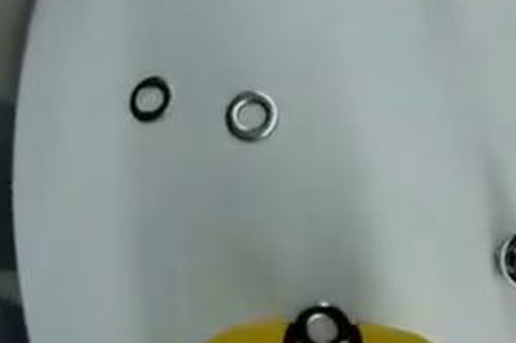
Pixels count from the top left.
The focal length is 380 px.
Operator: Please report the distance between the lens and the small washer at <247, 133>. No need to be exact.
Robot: 0.14 metres
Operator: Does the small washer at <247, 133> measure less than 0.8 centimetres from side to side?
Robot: no
